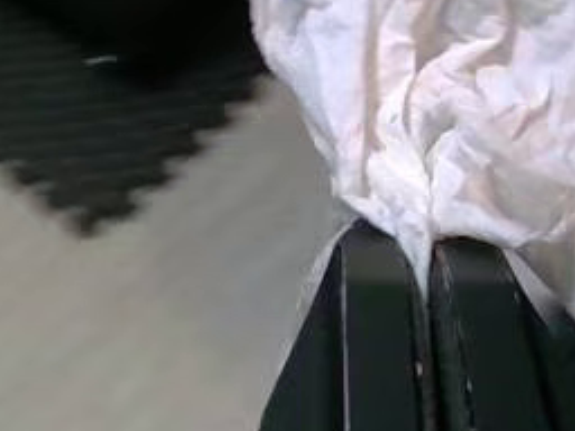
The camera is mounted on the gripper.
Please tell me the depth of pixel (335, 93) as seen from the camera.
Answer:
About 11.5 centimetres.
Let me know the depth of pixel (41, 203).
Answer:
Somewhere near 104.1 centimetres.
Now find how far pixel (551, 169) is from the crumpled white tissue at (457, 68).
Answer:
Looks like 1.7 centimetres.
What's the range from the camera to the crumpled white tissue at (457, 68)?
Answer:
Around 11.3 centimetres.
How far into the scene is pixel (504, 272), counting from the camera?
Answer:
Looks like 9.4 centimetres.
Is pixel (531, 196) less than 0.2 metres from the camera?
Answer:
Yes.
